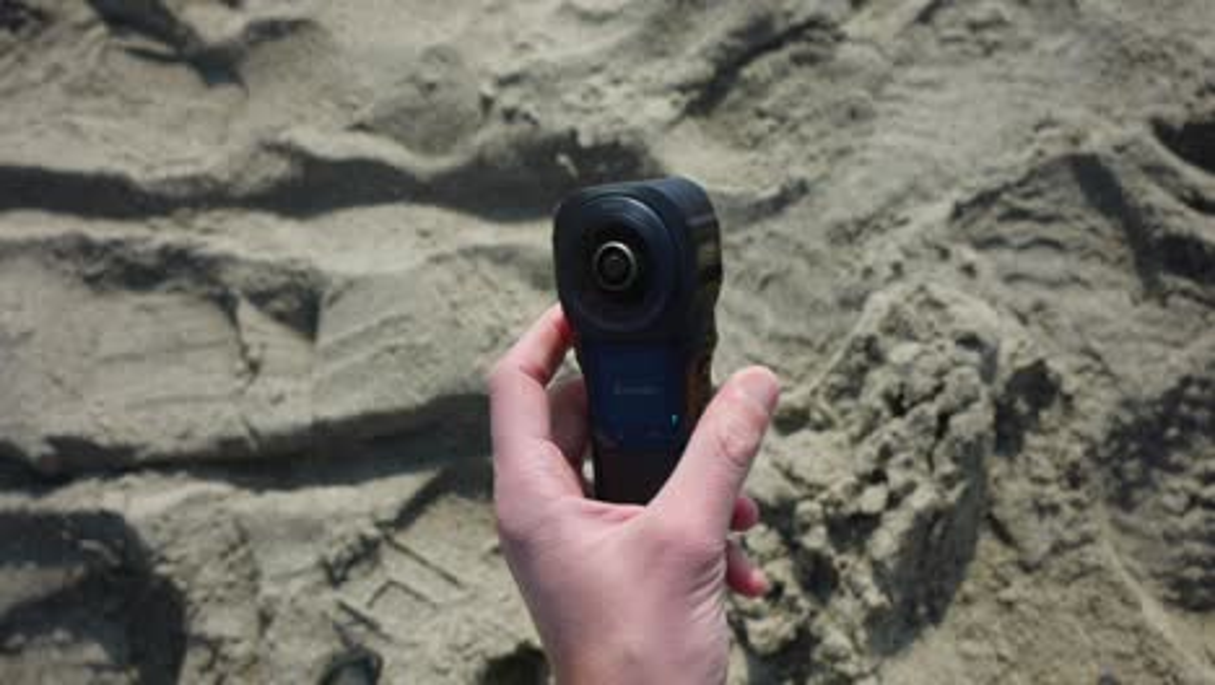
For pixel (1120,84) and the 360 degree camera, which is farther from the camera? pixel (1120,84)
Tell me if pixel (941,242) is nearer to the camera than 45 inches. yes
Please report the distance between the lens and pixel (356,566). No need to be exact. around 27 inches
